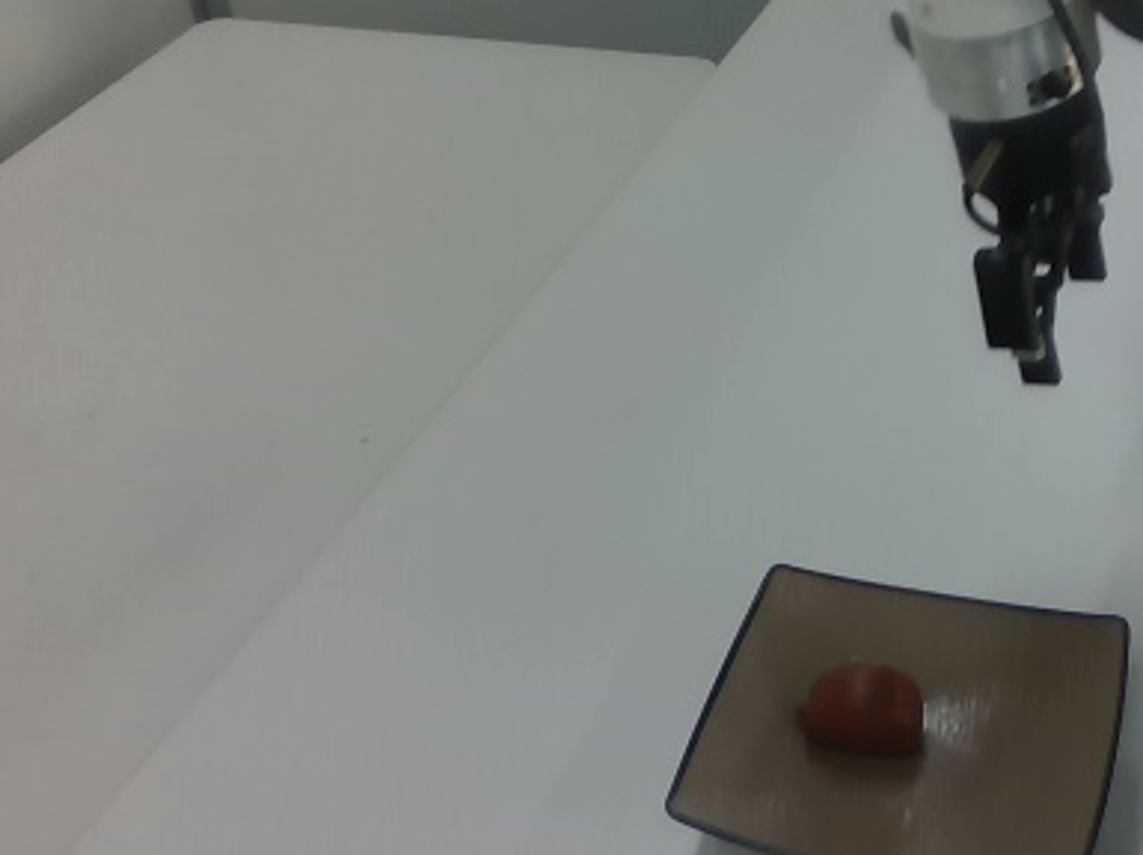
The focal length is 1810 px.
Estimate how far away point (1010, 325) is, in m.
0.966
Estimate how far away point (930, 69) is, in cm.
90.4
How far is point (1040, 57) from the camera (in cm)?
87.1
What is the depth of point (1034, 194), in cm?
92.9
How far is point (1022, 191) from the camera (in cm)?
92.9
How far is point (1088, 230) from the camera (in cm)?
103.3
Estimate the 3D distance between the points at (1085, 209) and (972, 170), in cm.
9.2
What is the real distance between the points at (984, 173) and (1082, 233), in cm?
12.8
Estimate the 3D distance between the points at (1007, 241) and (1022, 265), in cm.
2.2
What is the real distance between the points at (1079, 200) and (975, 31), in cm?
14.8
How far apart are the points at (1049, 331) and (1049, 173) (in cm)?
9.0
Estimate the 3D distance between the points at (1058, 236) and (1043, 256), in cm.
1.3
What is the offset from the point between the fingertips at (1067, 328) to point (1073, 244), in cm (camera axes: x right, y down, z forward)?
0.6, -4.9, 1.2
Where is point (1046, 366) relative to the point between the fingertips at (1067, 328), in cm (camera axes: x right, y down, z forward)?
-2.1, 2.5, -4.5
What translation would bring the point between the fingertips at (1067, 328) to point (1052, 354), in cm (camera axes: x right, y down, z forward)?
-1.8, 1.8, -4.9
